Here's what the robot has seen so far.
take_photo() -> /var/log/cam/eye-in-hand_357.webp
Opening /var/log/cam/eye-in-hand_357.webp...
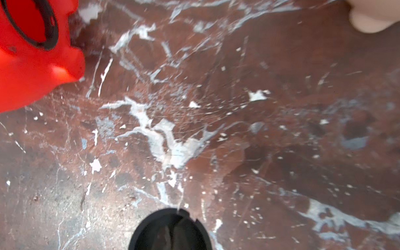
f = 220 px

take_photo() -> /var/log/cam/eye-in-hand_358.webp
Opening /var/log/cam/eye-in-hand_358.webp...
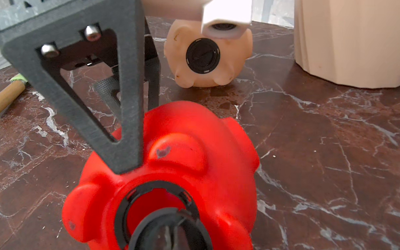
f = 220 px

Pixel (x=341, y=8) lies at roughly 0.26 m from the camera.
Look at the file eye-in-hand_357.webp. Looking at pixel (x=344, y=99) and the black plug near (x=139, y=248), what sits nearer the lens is the black plug near (x=139, y=248).
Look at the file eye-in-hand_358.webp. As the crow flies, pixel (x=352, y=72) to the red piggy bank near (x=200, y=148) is 0.28 m.
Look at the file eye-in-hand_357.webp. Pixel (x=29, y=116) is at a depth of 0.18 m.
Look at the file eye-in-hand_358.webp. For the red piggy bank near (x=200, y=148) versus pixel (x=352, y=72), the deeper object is pixel (x=352, y=72).
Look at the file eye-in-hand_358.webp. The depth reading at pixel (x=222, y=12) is 0.14 m.
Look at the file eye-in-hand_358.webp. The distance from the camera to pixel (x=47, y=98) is 0.09 m.
